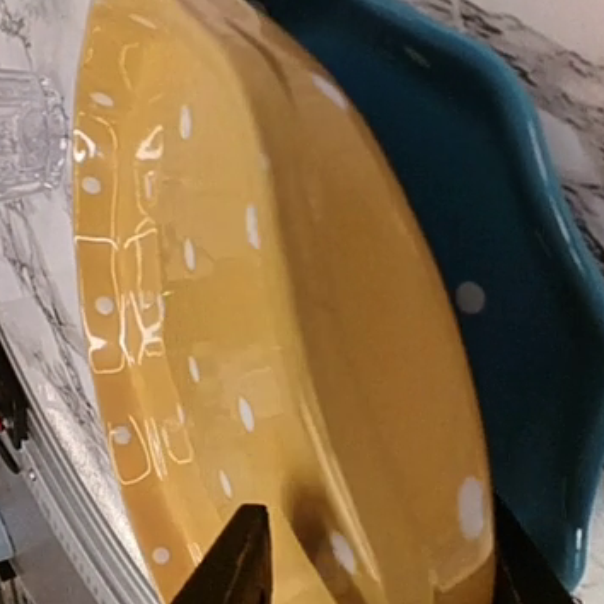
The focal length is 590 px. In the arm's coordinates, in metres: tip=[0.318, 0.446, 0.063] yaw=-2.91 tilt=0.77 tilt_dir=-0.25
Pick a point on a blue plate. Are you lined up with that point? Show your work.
Blue plate: at (504, 219)
Going straight down, the gripper lands at: (494, 430)
Error right in the picture ≈ 0.006 m
Error up in the picture ≈ 0.051 m
Picture right, in the arm's axes = (cos(yaw), sin(yaw)) = (cos(-2.91), sin(-2.91)) = (-0.973, -0.230)
Picture up, in the arm's axes = (-sin(yaw), cos(yaw)) = (0.230, -0.973)
Move = error right × picture right + error up × picture up = 0.006 × (-0.973, -0.230) + 0.051 × (0.230, -0.973) = (0.006, -0.051) m
New position = tip + move = (0.318, 0.446) + (0.006, -0.051) = (0.324, 0.395) m
Distance to move = √(0.006² + (-0.051)²) = 0.051 m
Lined up (within 0.02 m)? 0.051 ≥ 0.02, so no
